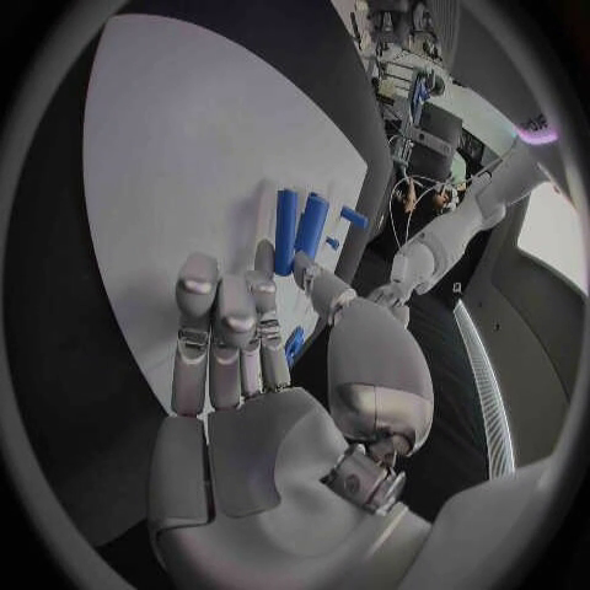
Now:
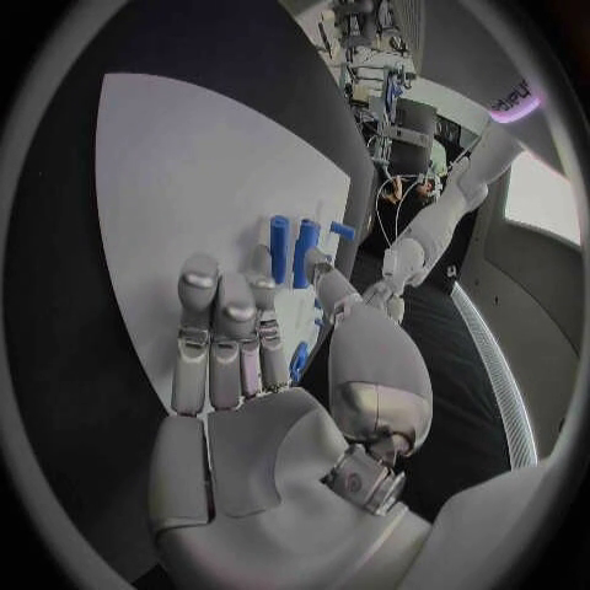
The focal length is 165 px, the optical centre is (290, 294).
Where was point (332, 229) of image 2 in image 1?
[343, 214]
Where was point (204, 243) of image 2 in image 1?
[199, 196]
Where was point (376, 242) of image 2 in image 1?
[386, 243]
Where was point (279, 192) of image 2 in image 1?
[289, 158]
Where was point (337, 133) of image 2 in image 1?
[358, 115]
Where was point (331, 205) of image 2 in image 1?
[344, 188]
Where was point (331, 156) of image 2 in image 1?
[349, 137]
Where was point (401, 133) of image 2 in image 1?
[424, 137]
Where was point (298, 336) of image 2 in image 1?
[294, 321]
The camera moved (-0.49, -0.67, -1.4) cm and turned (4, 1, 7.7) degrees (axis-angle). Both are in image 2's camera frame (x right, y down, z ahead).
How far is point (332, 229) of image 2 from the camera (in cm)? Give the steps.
In image 1: (343, 214)
Lens distortion: too large to triangulate
Depth by eye ≈ 26.7 cm
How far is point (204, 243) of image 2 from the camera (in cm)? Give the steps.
In image 1: (199, 196)
Lens distortion: too large to triangulate
Depth by eye ≈ 10.2 cm
